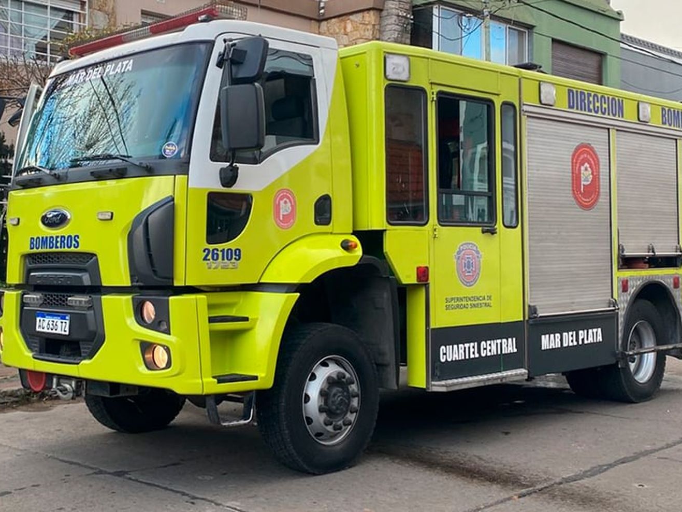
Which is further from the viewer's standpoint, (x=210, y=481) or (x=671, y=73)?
(x=671, y=73)

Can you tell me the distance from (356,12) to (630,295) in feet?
34.5

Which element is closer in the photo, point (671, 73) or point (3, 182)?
point (3, 182)

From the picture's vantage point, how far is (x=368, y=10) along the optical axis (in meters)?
18.2

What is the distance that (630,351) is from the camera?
30.6ft

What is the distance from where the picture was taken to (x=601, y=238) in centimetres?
892

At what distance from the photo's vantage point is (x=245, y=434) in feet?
26.5

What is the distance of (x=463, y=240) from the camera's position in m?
7.53

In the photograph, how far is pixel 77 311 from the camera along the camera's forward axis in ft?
20.5

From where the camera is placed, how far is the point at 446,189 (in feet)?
24.4

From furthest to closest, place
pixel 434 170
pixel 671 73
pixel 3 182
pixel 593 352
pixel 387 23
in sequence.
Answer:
pixel 671 73
pixel 387 23
pixel 3 182
pixel 593 352
pixel 434 170

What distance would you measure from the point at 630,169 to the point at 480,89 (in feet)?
7.86

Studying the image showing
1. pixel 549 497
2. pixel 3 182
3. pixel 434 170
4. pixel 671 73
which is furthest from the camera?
pixel 671 73

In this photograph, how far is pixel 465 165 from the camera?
301 inches

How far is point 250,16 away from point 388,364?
11.4 metres

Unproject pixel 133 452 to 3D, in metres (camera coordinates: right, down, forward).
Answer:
(-1.63, 1.54, 7.37)

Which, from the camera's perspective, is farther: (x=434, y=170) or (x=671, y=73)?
(x=671, y=73)

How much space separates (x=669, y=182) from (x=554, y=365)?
276 cm

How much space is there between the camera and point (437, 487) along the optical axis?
20.7ft

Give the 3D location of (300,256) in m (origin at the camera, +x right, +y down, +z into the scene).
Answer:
(-0.28, 0.01, 6.45)

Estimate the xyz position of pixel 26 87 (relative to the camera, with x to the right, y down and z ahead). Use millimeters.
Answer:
(-4558, -2440, 13590)

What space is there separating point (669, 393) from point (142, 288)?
6.79 meters

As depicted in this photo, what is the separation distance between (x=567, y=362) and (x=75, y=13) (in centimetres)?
1033
